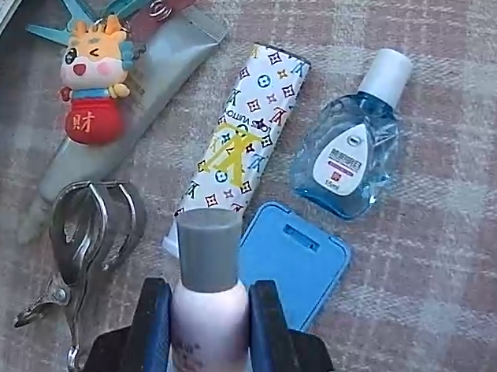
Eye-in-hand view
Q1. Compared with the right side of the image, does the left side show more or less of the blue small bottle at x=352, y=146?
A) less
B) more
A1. A) less

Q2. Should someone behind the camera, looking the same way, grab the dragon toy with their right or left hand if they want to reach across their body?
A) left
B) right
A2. B) right

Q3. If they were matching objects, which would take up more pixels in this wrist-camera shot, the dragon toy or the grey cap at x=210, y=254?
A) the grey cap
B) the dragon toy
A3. A) the grey cap

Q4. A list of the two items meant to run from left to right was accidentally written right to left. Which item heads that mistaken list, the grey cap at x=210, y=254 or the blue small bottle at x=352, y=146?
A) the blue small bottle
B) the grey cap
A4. A) the blue small bottle

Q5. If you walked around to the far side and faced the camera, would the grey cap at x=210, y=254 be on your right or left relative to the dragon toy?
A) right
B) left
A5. B) left

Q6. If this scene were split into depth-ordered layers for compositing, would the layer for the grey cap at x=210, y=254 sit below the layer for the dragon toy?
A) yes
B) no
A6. B) no

